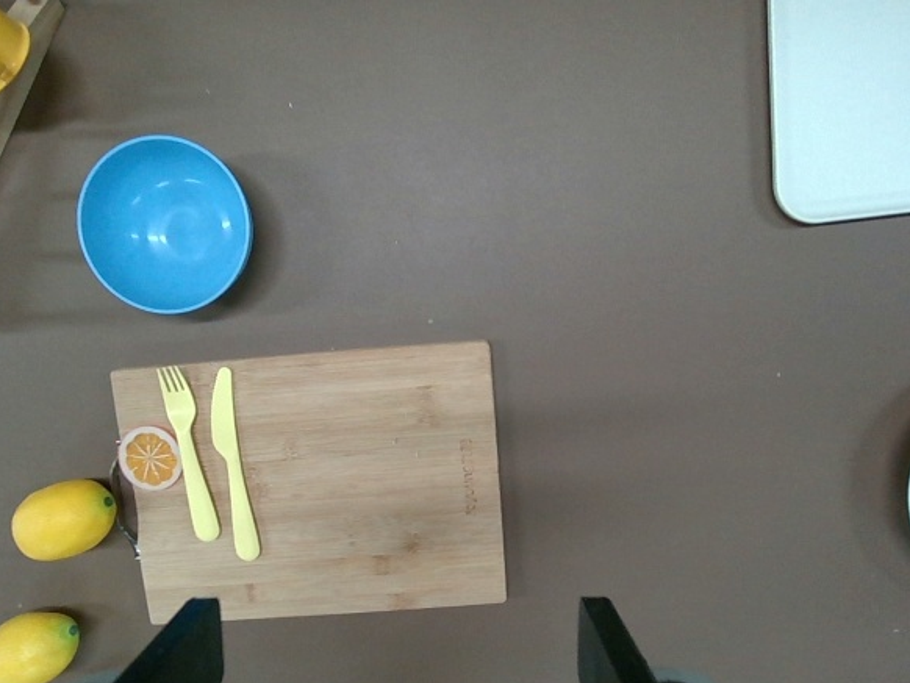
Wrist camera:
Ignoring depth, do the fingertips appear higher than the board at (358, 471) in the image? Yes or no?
no
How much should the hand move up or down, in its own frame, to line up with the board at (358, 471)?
down: 50 mm
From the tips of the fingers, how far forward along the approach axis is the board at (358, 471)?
371 mm
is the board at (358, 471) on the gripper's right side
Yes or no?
no
